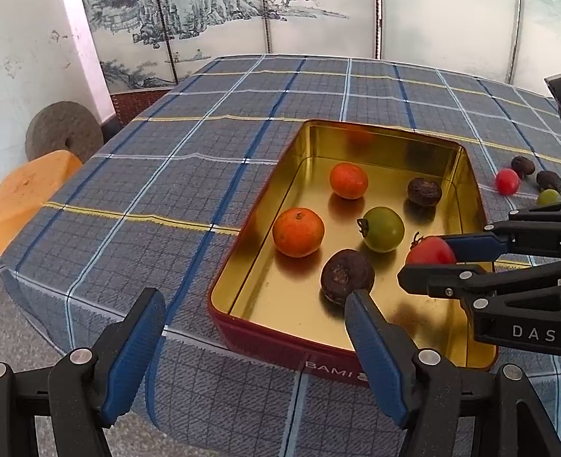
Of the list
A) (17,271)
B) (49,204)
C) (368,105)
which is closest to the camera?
(17,271)

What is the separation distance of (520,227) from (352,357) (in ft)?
0.416

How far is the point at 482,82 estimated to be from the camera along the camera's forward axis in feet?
1.817

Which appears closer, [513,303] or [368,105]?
[513,303]

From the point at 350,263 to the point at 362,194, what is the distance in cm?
9.8

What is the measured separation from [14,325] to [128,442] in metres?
0.702

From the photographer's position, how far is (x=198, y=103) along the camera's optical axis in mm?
496

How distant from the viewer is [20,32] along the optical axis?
882 millimetres

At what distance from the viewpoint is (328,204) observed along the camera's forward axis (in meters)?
0.300

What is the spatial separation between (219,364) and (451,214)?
0.249 meters

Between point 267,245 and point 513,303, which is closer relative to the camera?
point 513,303

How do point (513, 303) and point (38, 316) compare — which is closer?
point (513, 303)

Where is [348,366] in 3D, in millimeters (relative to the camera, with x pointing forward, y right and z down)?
(161, 39, 77)

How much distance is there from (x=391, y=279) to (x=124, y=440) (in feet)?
2.685

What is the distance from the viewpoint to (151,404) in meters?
0.188

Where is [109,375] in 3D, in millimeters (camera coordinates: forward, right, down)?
(65, -43, 38)

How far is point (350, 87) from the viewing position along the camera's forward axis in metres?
0.507

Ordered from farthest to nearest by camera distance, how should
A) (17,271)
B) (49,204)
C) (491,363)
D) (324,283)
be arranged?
(49,204) → (17,271) → (324,283) → (491,363)

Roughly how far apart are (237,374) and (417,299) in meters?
0.141

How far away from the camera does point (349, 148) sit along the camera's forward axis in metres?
0.330

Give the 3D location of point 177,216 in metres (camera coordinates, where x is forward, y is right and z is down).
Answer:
(0.299, -0.101, -0.011)

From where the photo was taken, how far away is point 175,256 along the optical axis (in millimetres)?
265

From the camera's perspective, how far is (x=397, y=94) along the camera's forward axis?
1.585ft
